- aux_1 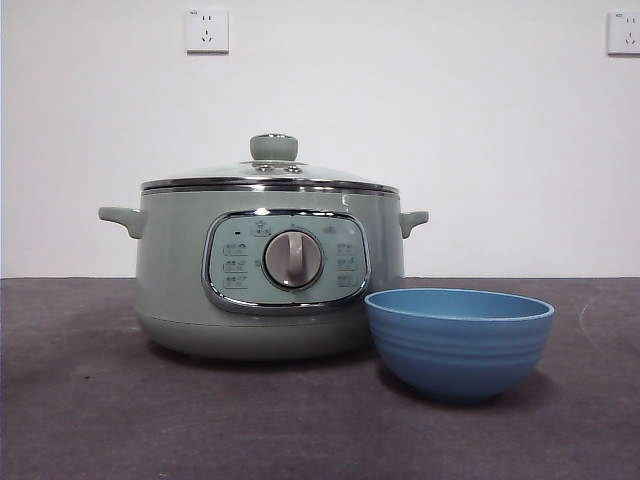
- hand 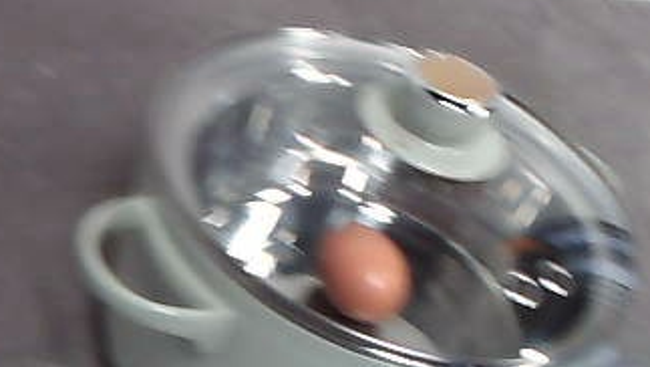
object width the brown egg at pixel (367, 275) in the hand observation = 4.4 centimetres.
